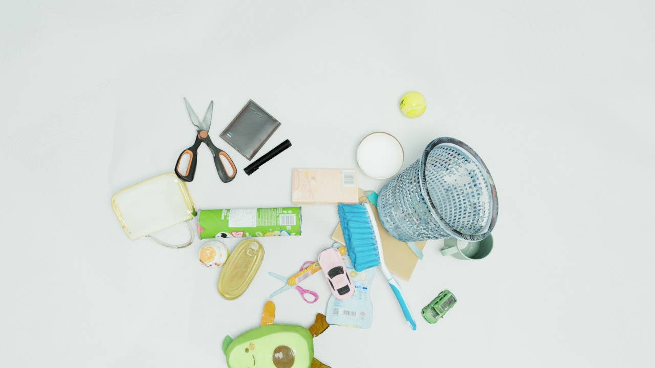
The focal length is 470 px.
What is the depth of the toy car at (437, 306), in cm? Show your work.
Edge pixels: (424, 319), (453, 294)
Actual span across the line of sight ≈ 9.0 cm
Apparent span = √((453 - 424)² + (319 - 294)²) = 38 px
Distance = focal length × actual span / apparent span = 470 × 9.0 / 38 = 111.3 cm
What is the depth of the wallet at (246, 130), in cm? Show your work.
Edge pixels: (266, 111), (234, 148)
Actual span across the line of sight ≈ 11.9 cm
Apparent span = √((266 - 234)² + (148 - 111)²) = 49 px
Distance = focal length × actual span / apparent span = 470 × 11.9 / 49 = 114.1 cm
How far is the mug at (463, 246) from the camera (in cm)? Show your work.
Edge pixels: (440, 251), (493, 246)
Actual span across the line of sight ≈ 12.2 cm
Apparent span = √((493 - 440)² + (251 - 246)²) = 53 px
Distance = focal length × actual span / apparent span = 470 × 12.2 / 53 = 108.2 cm
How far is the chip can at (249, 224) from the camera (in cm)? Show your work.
Edge pixels: (197, 224), (301, 220)
Actual span across the line of sight ≈ 24.1 cm
Apparent span = √((301 - 197)² + (224 - 220)²) = 104 px
Distance = focal length × actual span / apparent span = 470 × 24.1 / 104 = 108.9 cm
